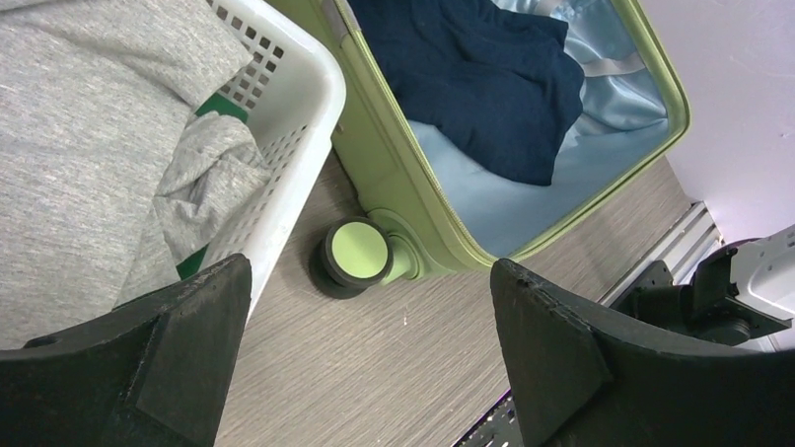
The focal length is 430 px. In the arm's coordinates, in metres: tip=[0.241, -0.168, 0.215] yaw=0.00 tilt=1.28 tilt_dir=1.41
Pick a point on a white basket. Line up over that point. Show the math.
White basket: pixel (288, 89)
Where the gripper would land: (245, 322)
Error right in the image ~ -0.004 m
Error up in the image ~ 0.151 m
Image right, in the arm's axes = (cos(yaw), sin(yaw)) = (cos(0.00), sin(0.00)) = (1.000, 0.000)
Image up, in the arm's axes = (-sin(yaw), cos(yaw)) = (0.000, 1.000)
Move = error right * image right + error up * image up = -0.004 * (1.000, 0.000) + 0.151 * (0.000, 1.000) = (-0.004, 0.151) m
Goal = tip + move = (0.241, -0.168) + (-0.004, 0.151) = (0.237, -0.017) m
Distance to move = sqrt((-0.004)**2 + 0.151**2) = 0.151 m
Lined up before the move (within 0.02 m)? 0.151 >= 0.02, so no
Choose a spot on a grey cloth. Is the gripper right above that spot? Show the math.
Grey cloth: pixel (102, 189)
Where the gripper would land: (245, 322)
Error right in the image ~ -0.097 m
Error up in the image ~ 0.050 m
Image right, in the arm's axes = (cos(yaw), sin(yaw)) = (cos(0.00), sin(0.00)) = (1.000, 0.000)
Image up, in the arm's axes = (-sin(yaw), cos(yaw)) = (0.000, 1.000)
Move = error right * image right + error up * image up = -0.097 * (1.000, 0.000) + 0.050 * (0.000, 1.000) = (-0.097, 0.050) m
Goal = tip + move = (0.241, -0.168) + (-0.097, 0.050) = (0.144, -0.118) m
Distance to move = sqrt((-0.097)**2 + 0.050**2) = 0.109 m
Lined up (within 0.02 m)? 0.109 >= 0.02, so no
